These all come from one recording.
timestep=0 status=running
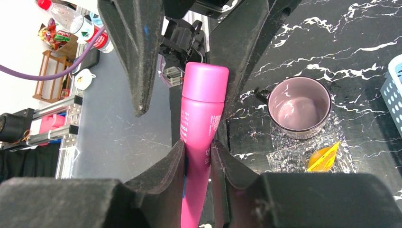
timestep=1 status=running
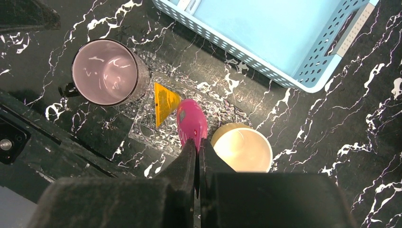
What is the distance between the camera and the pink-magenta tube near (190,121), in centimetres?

16.2

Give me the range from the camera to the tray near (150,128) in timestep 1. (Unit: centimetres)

36.8

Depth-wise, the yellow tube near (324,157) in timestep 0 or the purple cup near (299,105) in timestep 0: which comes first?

yellow tube

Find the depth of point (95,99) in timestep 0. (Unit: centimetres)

69.0

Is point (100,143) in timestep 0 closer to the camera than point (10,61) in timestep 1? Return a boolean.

false

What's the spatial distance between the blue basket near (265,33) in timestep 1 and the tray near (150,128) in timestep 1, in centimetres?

26.1

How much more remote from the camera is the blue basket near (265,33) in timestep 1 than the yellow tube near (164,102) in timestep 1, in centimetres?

12.4

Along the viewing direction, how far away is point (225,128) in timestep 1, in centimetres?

29.2

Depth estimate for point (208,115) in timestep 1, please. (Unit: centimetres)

36.9

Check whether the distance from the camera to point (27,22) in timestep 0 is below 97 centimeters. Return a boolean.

false

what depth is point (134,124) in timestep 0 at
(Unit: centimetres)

57.6

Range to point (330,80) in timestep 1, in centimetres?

36.8

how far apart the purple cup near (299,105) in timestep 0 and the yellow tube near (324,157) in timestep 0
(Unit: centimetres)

17.6

